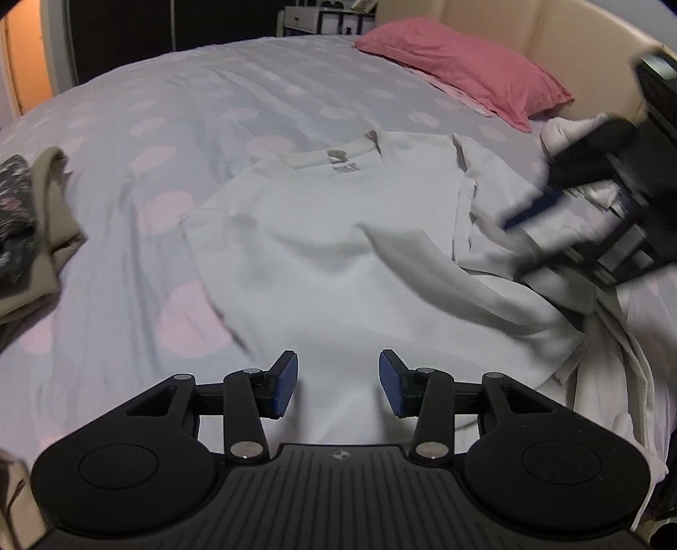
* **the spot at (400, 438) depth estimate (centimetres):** 18.6
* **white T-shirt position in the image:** (322, 237)
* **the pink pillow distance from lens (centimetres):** 70.9
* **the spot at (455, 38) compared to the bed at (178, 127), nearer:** bed at (178, 127)
